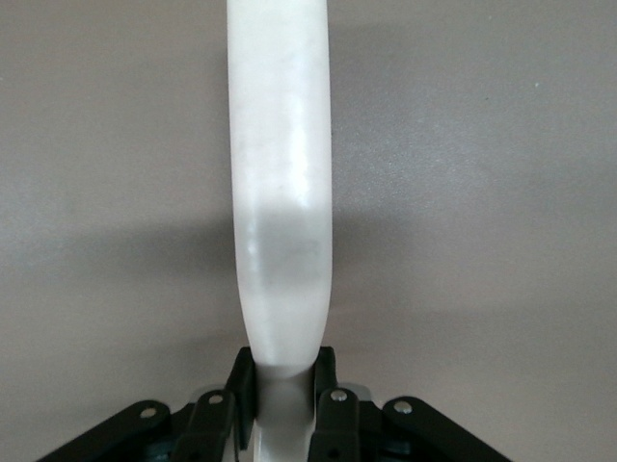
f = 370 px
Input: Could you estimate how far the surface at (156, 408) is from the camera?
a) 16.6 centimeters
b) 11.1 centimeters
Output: b) 11.1 centimeters
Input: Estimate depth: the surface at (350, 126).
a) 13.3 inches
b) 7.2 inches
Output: b) 7.2 inches
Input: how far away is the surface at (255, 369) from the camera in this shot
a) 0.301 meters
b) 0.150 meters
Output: b) 0.150 meters
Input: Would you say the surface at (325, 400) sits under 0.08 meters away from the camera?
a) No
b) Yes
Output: a) No
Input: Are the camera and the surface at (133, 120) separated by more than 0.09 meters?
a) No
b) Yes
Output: b) Yes
